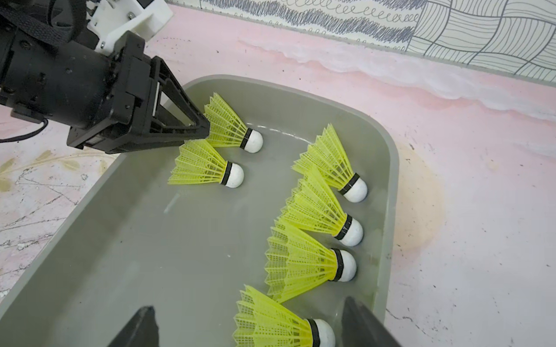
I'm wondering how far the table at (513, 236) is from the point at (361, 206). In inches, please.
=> Approx. 6.1 in.
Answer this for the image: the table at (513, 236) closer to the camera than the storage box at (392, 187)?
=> Nope.
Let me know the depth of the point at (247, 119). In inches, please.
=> Approx. 15.1 in.
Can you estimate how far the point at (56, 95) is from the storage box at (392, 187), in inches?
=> Approx. 10.8 in.
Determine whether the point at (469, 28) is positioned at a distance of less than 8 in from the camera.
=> Nope.
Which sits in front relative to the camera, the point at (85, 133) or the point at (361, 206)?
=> The point at (85, 133).
